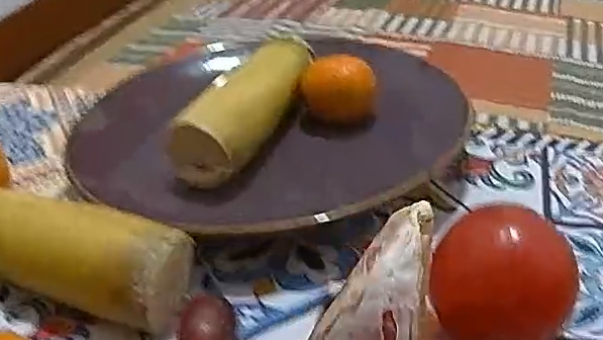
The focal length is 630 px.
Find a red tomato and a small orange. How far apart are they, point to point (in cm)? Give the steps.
Red tomato: pixel (505, 278), depth ≈ 17.7 cm
Small orange: pixel (337, 86), depth ≈ 29.4 cm
Gap across the image ≈ 9.6 cm
Depth gap = 29.4 - 17.7 = 11.7 cm
Distance = sqrt(gap across the image^2 + depth gap^2) = sqrt(9.6^2 + 11.7^2) = 15.1 cm
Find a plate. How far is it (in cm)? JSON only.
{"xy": [314, 173], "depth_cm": 27.8}
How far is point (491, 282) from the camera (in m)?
0.177
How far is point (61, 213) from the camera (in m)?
0.210
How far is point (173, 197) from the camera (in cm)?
26.4
